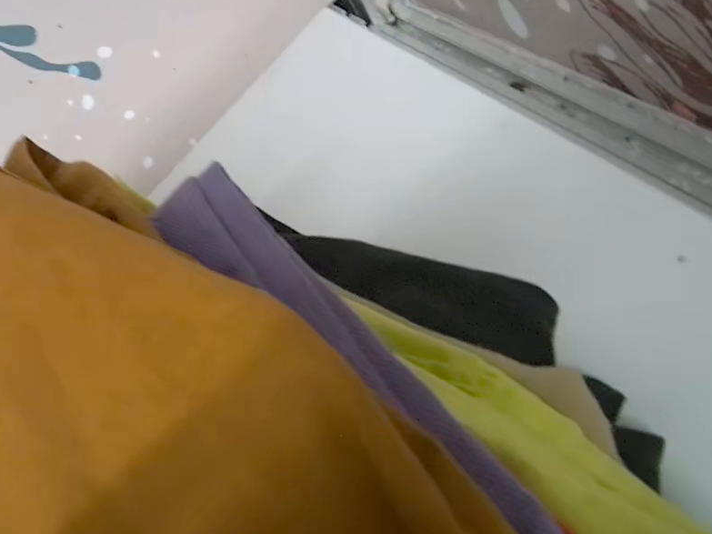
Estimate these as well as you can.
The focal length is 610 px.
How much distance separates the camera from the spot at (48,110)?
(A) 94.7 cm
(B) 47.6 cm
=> (B)
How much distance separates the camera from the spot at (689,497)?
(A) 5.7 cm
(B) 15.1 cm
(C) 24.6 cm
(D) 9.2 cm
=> (C)
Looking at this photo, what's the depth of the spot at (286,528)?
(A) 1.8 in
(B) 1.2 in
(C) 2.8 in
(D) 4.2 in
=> (D)
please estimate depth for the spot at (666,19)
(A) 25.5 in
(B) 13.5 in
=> (B)
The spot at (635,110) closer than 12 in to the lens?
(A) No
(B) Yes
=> (A)
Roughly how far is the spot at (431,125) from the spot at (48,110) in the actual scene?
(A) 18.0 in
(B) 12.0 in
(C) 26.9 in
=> (B)
